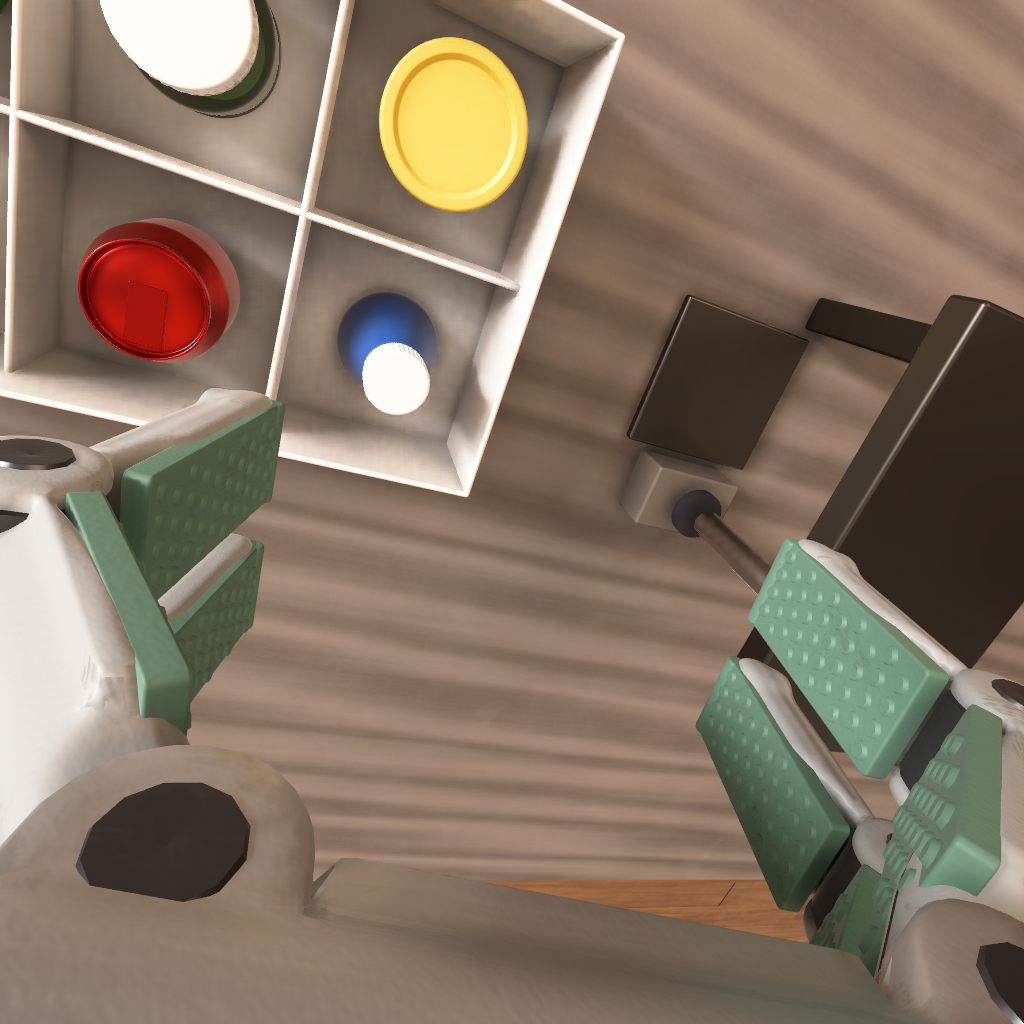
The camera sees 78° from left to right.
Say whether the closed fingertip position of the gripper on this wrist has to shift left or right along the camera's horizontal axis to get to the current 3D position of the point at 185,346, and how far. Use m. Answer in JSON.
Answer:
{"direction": "left", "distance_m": 0.136}

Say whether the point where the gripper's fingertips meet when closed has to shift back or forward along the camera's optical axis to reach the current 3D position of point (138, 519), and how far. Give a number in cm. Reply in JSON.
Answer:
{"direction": "back", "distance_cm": 5.1}

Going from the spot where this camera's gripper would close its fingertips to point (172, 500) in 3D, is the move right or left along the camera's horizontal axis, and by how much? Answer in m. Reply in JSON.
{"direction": "left", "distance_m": 0.045}

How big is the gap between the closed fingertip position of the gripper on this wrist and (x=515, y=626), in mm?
324

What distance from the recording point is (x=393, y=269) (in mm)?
317

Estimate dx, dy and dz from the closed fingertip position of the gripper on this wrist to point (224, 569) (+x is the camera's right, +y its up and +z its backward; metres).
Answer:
(-0.053, 0.006, 0.013)

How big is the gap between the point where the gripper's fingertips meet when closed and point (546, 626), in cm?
33.1

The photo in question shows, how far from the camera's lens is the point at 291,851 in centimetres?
3.6

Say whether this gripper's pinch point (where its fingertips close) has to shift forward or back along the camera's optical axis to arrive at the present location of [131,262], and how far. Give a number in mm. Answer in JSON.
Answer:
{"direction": "forward", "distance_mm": 114}

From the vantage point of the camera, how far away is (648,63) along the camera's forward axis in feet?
0.99

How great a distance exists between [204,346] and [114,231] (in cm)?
5.1

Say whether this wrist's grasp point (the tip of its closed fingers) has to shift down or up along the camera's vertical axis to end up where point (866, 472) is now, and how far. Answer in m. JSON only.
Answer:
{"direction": "up", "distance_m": 0.030}

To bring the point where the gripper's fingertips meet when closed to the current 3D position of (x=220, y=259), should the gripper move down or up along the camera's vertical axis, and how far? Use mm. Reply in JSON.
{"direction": "up", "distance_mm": 126}

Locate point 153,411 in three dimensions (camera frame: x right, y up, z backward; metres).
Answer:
(-0.156, 0.044, -0.272)

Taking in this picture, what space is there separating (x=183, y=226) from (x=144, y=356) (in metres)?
0.06

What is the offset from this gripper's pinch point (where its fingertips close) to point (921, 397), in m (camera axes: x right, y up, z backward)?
(0.133, 0.054, -0.076)

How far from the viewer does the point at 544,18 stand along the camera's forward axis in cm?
24.2

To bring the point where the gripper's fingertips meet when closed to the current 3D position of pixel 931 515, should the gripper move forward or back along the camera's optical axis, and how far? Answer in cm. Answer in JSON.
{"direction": "forward", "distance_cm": 9.8}

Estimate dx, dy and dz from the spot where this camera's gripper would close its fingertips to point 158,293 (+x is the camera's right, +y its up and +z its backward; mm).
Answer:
(-140, 103, -120)

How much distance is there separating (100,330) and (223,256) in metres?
0.06
